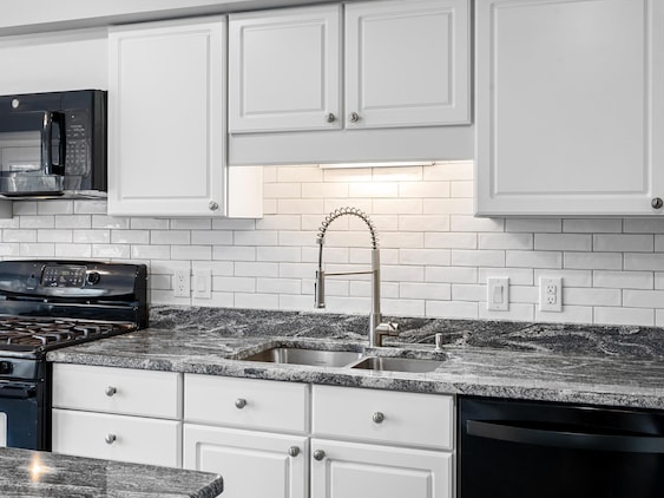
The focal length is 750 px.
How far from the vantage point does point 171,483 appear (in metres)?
1.23

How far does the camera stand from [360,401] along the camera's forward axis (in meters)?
2.20

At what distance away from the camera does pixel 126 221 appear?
10.6 ft

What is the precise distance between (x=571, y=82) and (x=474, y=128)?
321mm

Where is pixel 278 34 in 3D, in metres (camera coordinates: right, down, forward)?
(-0.18, -0.74, 2.58)

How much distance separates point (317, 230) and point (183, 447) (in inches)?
38.0

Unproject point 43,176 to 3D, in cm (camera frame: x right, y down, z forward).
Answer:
(-110, -28, 288)

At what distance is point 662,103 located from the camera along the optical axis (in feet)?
7.13

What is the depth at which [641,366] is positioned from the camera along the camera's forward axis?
91.9 inches

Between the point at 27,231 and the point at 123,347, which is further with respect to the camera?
the point at 27,231

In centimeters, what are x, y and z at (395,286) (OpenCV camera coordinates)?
(24, 14, 281)

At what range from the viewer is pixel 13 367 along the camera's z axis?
8.33 ft

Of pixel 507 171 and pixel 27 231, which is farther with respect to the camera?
pixel 27 231

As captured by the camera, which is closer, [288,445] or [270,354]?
[288,445]

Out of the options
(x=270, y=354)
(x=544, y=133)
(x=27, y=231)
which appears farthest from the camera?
(x=27, y=231)

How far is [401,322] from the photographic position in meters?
2.79

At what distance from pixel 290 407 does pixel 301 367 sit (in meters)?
0.12

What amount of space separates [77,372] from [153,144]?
0.86m

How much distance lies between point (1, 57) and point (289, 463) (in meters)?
2.01

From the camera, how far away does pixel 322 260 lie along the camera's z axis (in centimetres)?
288

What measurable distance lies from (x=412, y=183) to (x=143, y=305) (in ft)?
4.07

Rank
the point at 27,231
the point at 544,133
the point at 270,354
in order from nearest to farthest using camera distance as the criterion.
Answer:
the point at 544,133
the point at 270,354
the point at 27,231

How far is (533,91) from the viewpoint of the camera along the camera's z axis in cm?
229
